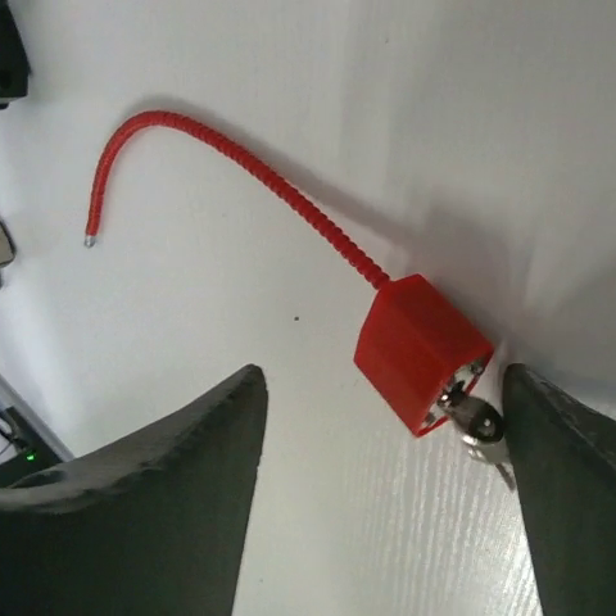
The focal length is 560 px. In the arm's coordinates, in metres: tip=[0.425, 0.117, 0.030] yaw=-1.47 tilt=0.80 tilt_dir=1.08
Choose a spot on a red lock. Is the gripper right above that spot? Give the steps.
Red lock: at (424, 352)
Going straight down, the gripper lands at: (389, 371)
Error right in the picture ≈ 0.010 m
Error up in the picture ≈ 0.009 m
Picture right, in the arm's axes = (cos(yaw), sin(yaw)) = (cos(-1.47), sin(-1.47)) = (0.101, -0.995)
Picture up, in the arm's axes = (-sin(yaw), cos(yaw)) = (0.995, 0.101)
Move = error right × picture right + error up × picture up = 0.010 × (0.101, -0.995) + 0.009 × (0.995, 0.101) = (0.010, -0.009) m
Goal = tip + move = (0.425, 0.117) + (0.010, -0.009) = (0.435, 0.108) m
Distance to move = √(0.010² + (-0.009)²) = 0.013 m
Lined up (within 0.02 m)? 0.013 < 0.02, so yes
